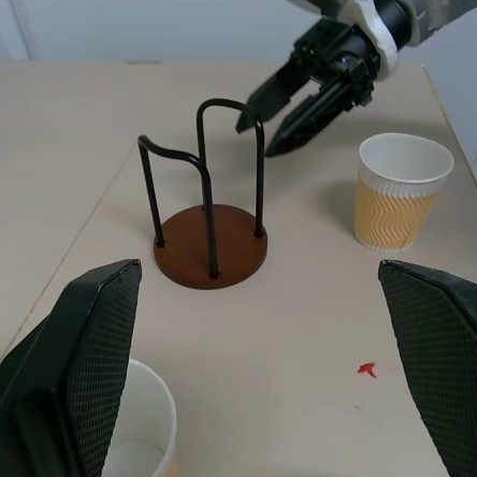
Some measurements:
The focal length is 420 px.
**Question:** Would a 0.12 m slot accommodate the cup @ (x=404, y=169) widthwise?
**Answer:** yes

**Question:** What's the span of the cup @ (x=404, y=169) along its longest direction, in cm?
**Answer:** 9.9 cm

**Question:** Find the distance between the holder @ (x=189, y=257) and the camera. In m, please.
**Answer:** 0.371 m

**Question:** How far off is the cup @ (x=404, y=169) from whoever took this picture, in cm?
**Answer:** 36.2 cm

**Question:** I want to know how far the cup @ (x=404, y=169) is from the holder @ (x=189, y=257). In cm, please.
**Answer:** 20.0 cm

